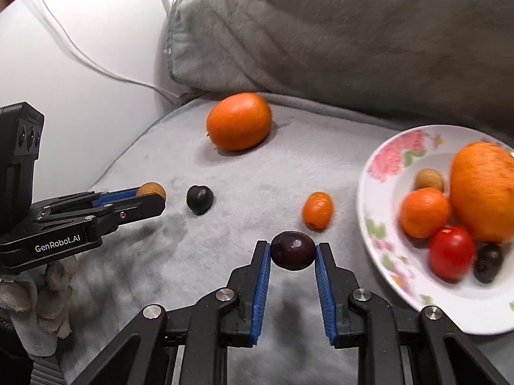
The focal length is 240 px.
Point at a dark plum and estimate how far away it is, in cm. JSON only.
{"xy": [293, 249], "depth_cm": 11.4}
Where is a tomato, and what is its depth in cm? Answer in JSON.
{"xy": [451, 247], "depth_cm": 11.5}
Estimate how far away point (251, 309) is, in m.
0.073
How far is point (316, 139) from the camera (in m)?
0.255
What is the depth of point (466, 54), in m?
0.137
